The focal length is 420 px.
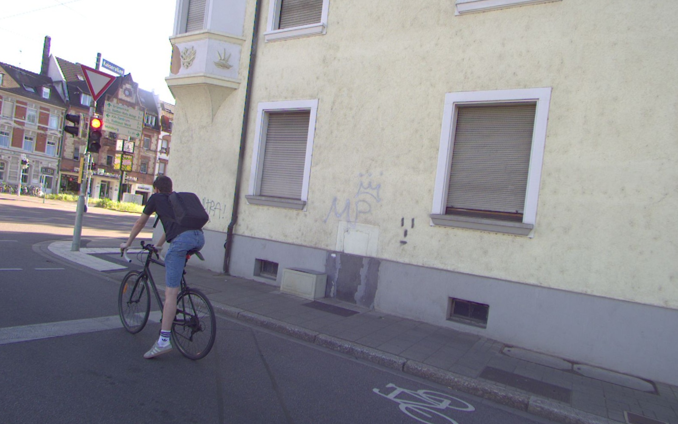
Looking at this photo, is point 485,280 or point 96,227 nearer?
point 485,280

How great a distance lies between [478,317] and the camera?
8884 mm

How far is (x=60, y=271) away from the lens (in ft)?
25.3

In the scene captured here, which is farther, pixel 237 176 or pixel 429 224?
pixel 237 176

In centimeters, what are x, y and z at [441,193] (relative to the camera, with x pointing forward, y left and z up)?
(685, -166, 28)

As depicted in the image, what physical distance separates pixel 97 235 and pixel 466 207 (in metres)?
13.2

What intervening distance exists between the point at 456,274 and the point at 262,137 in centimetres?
484

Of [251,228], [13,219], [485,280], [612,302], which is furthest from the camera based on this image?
[13,219]

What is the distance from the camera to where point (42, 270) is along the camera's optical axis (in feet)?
24.8

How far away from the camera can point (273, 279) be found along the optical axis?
8.43 meters

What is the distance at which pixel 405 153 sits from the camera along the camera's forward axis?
7.19m

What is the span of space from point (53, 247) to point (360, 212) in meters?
8.05

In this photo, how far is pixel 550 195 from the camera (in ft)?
19.9

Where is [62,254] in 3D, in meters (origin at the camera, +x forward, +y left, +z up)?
(9.48, 6.32, -0.94)

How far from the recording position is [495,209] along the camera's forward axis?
6576 millimetres

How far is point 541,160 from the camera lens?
6130 millimetres

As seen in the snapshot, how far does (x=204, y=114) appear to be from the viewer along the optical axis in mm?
9698

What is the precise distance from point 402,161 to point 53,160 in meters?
59.7

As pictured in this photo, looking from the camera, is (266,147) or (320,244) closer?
(320,244)

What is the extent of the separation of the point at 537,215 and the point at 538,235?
28 centimetres

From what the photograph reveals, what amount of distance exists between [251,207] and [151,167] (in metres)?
63.2

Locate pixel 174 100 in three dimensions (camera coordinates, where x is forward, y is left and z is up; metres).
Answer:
(10.14, 3.96, 2.57)

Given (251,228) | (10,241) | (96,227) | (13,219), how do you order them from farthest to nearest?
(96,227), (13,219), (10,241), (251,228)
